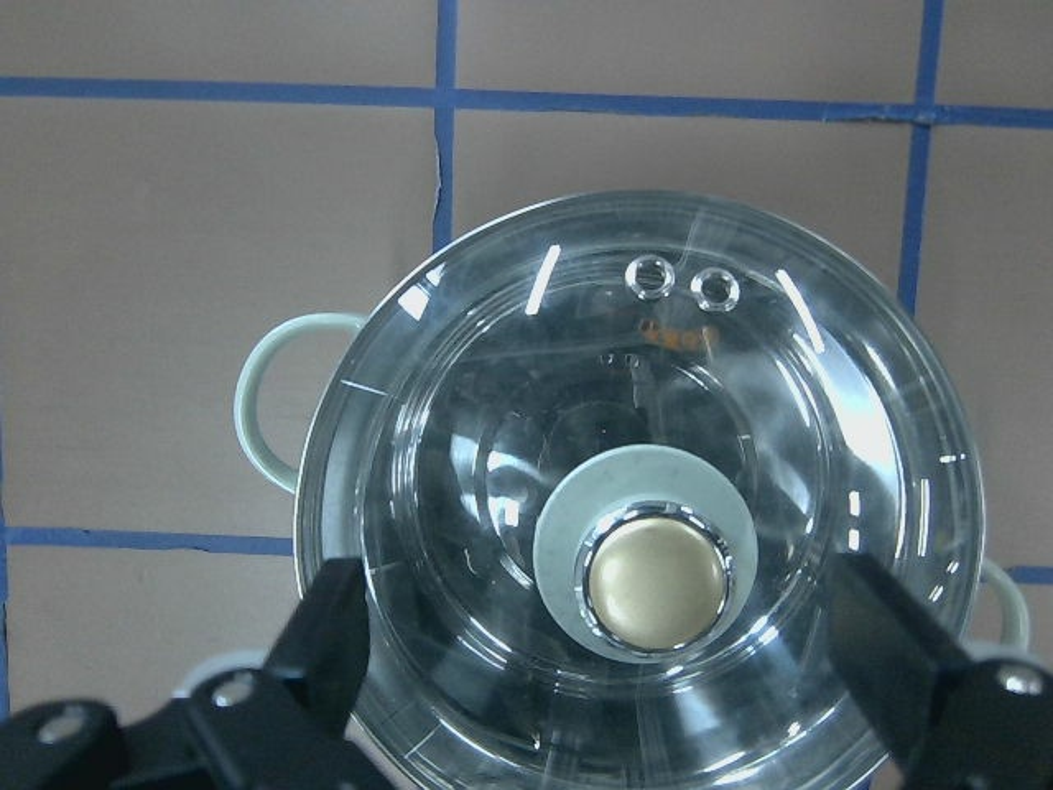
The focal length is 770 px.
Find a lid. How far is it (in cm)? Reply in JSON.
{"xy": [565, 550], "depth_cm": 23.0}
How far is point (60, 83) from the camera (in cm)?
39.3
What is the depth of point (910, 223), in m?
0.394
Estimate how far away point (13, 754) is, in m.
0.088
